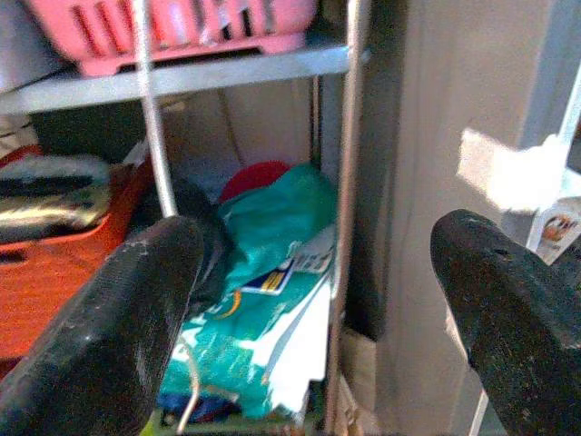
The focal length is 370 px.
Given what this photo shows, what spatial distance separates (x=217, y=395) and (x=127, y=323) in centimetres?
45.2

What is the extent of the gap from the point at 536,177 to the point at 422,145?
5.13 inches

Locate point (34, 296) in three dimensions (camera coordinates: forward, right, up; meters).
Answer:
(0.413, -0.287, -0.089)

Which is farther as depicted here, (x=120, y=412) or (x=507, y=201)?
(x=507, y=201)

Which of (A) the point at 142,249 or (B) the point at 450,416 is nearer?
(A) the point at 142,249

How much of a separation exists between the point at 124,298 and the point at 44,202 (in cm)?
45.0

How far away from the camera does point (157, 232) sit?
0.265 ft

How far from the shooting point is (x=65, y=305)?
0.204 feet

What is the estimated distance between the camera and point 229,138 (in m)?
0.700

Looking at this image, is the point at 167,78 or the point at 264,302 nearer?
the point at 167,78

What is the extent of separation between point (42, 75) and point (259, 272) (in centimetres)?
33.3

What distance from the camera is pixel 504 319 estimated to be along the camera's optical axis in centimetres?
6.7

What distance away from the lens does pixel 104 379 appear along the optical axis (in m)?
0.056

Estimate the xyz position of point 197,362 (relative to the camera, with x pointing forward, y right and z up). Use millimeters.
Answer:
(461, -118, -183)

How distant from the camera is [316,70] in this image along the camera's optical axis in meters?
0.340

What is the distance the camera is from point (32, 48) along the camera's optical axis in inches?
13.31

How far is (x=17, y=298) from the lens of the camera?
0.410 metres

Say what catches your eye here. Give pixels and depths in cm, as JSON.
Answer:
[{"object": "teal bag", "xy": [273, 227], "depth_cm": 54.4}]
